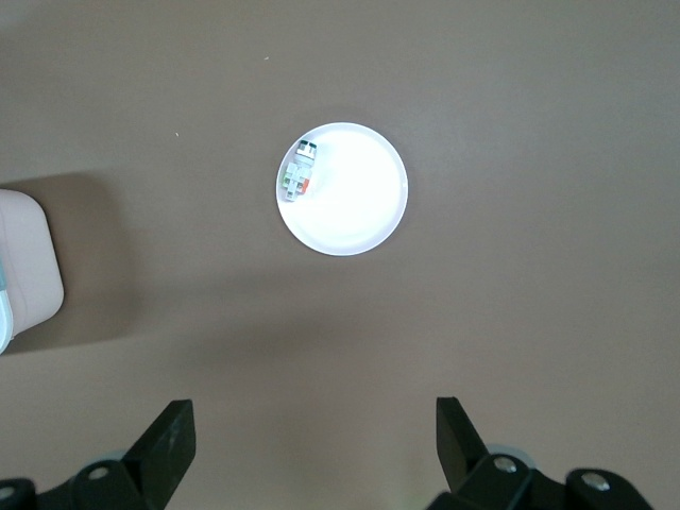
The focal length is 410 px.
How long would a straight line from the point at 267,321 to the white box at 27,272 be? [millimetres] Leave out the unit. -> 326
What's the as-the-crow-flies distance from the pink plate at 357,206 to the point at 185,89? [millimetres] Leave out the unit. -> 296
What's the distance to the pink plate at 357,206 from the camera position? [millimetres] Leave out the unit. -> 594
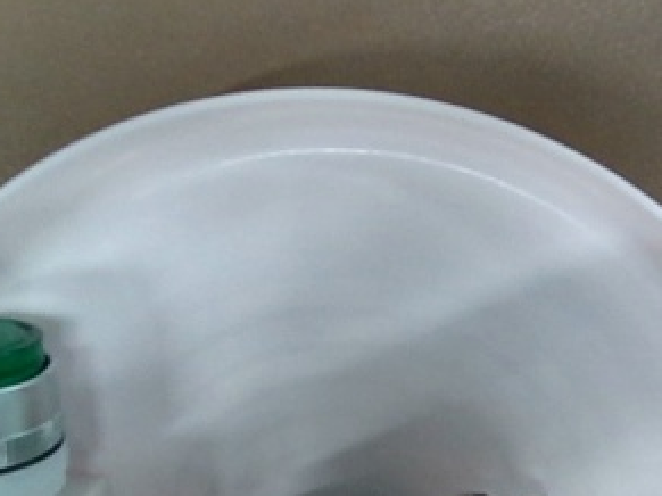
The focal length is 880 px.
How long would a straight line from the point at 362,153 to the point at 556,7 be? [millimetres] Leave out the unit. -> 43
What's the as-the-crow-flies distance from the point at 21,463 to the point at 415,444? [millimetres] Leave out the unit. -> 72
What's the distance to the point at 597,89 from the camera position? [millimetres] Leave out the unit. -> 156
